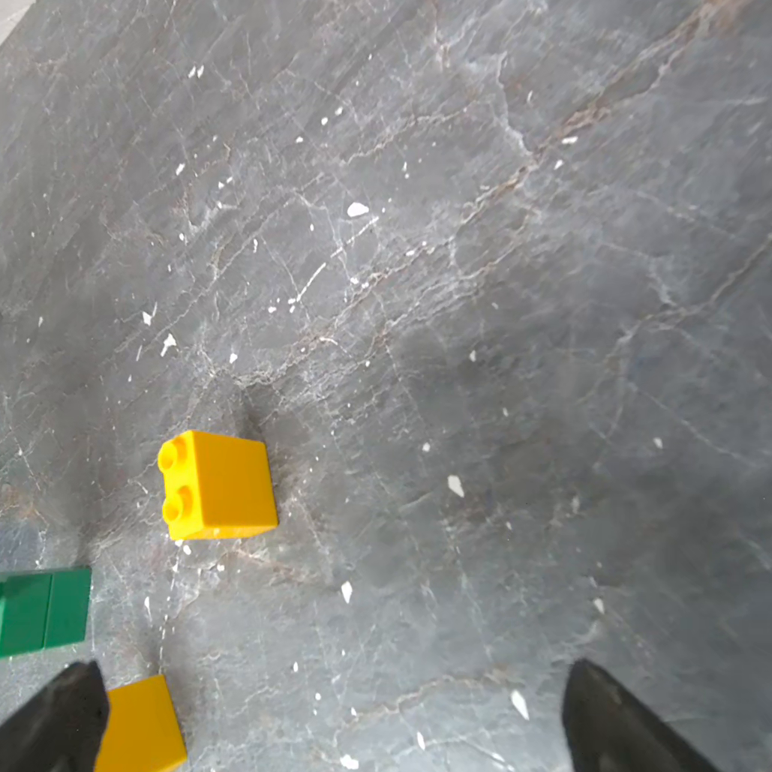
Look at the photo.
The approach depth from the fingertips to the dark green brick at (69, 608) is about 4 inches.
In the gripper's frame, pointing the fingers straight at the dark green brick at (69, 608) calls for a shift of 5 inches left and 4 inches down.
